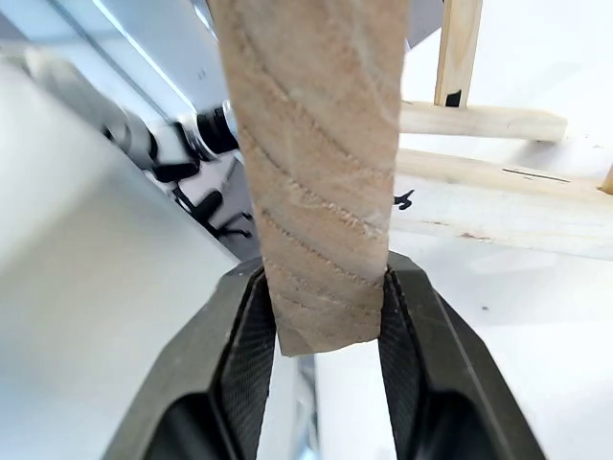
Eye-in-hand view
Q: What's the camera's distance to the surface at <279, 239>? Say it as you would aloud.
A: sixty-eight millimetres
Q: Is distance camera to the surface at <334, 139> smaller than 36 millimetres?
A: no
Q: need distance the surface at <593, 135> to the surface at <430, 121>
Say it as you would aloud.
A: one hundred thirty-six millimetres
